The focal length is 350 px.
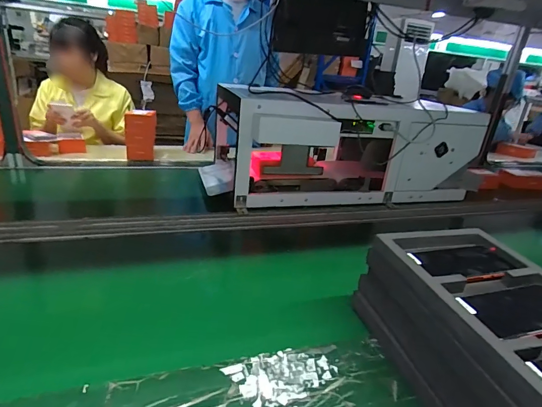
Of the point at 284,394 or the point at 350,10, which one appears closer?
the point at 284,394

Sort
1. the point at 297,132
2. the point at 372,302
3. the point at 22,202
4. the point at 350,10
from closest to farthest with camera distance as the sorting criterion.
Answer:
1. the point at 372,302
2. the point at 297,132
3. the point at 22,202
4. the point at 350,10

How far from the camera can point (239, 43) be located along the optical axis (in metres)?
1.633

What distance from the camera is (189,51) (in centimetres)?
162.1

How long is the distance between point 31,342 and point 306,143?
3.948 feet

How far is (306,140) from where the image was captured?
95.3 centimetres

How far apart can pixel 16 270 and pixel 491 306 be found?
1.455 metres

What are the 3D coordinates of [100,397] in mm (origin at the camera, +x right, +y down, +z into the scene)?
(-216, 246, 445)

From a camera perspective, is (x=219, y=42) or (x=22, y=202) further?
(x=219, y=42)

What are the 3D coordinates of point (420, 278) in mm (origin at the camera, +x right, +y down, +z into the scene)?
(210, 105, 493)

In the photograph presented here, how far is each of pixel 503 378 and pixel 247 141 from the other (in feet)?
2.478

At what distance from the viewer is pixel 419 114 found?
109.4 cm

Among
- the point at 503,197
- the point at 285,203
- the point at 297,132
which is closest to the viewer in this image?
the point at 297,132

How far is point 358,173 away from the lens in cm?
121.2

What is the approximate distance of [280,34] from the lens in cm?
130.4

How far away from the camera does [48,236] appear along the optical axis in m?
0.777

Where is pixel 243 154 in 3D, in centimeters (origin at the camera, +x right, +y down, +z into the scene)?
(-7.8, -13.5, 97.8)

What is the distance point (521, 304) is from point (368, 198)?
0.733m

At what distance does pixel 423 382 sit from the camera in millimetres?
484

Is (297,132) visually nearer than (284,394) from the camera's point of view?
No

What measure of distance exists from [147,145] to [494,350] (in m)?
1.303

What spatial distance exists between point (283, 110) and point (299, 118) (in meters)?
0.050

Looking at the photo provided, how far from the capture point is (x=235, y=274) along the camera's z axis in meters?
1.181
